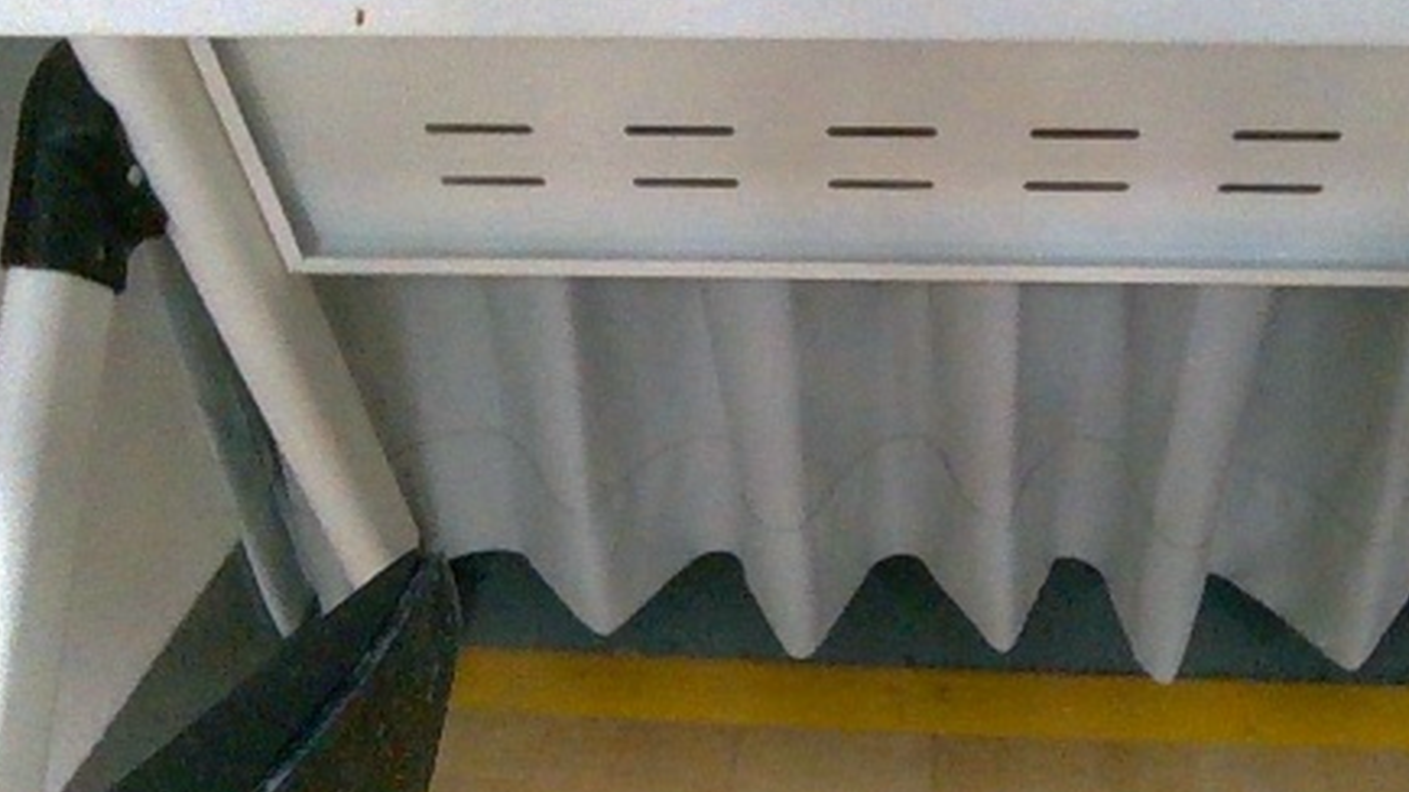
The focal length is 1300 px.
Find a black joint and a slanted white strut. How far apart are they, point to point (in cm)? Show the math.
Black joint: pixel (79, 173), depth ≈ 55.5 cm
Slanted white strut: pixel (254, 332), depth ≈ 59.1 cm
Offset across the image ≈ 9.2 cm
Depth offset = 59.1 - 55.5 = 3.6 cm
Total distance = √(offset across the image² + depth offset²) = √(9.2² + 3.6²) = 9.9 cm
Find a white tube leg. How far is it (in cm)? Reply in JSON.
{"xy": [8, 563], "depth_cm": 48.4}
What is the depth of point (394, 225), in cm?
62.2
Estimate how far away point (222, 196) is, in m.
0.57
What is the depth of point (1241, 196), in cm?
61.4
